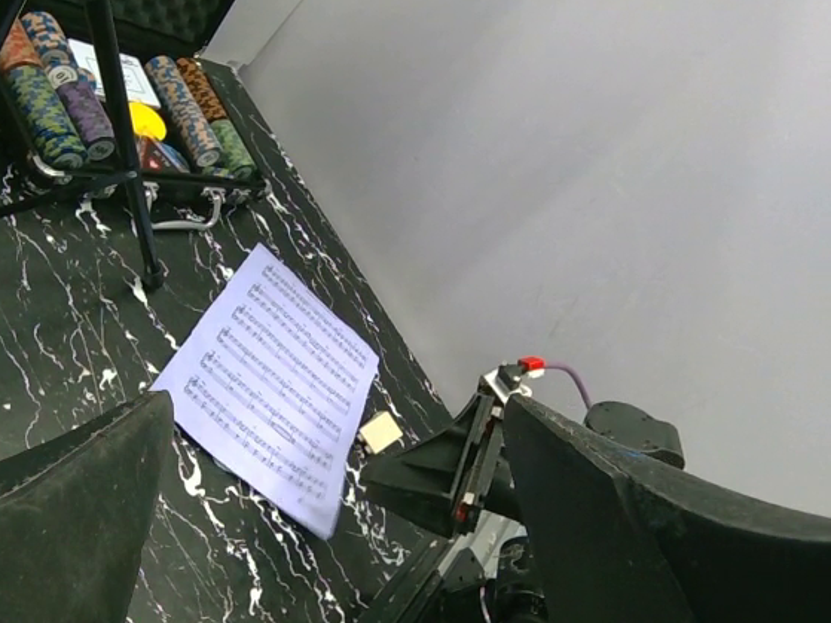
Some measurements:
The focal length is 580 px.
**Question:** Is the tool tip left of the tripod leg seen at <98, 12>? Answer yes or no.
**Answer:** No.

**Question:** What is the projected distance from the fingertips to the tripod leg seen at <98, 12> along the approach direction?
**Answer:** 240 mm.

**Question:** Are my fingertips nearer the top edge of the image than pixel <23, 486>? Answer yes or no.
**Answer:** Yes.

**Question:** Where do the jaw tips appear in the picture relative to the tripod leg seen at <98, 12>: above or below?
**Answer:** Below.

